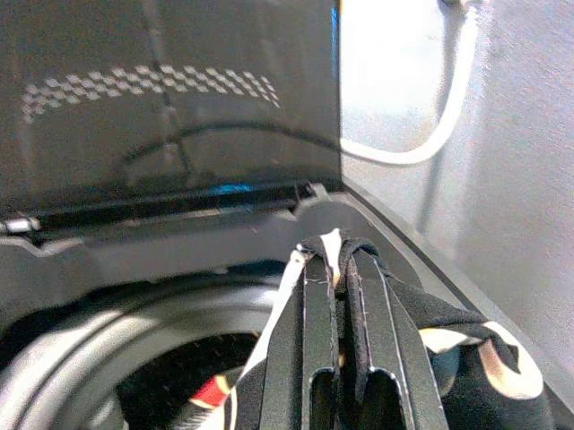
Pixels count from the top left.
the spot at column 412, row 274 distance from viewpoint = 0.332 m
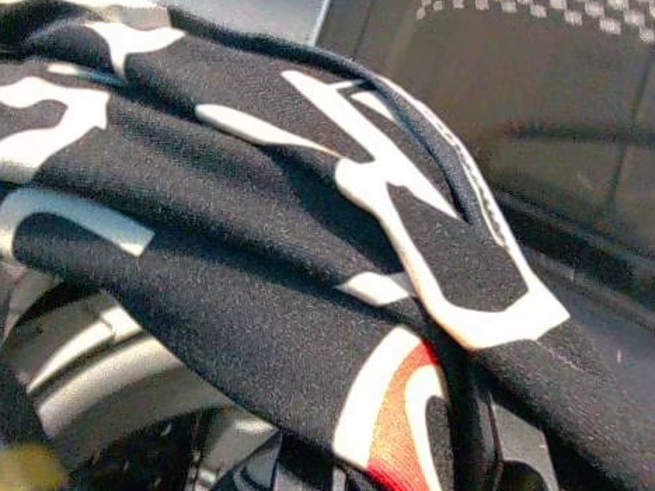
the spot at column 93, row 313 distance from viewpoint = 0.358 m
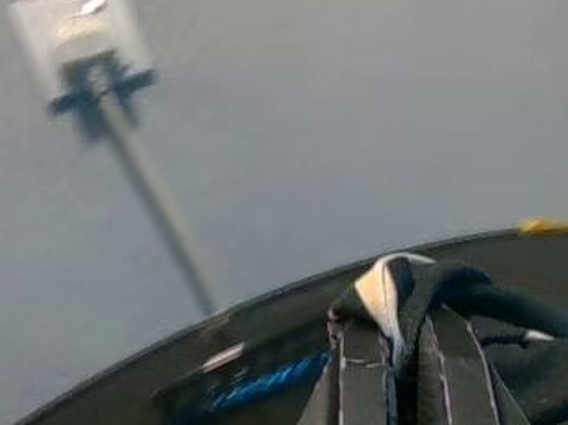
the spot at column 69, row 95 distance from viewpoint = 0.518 m
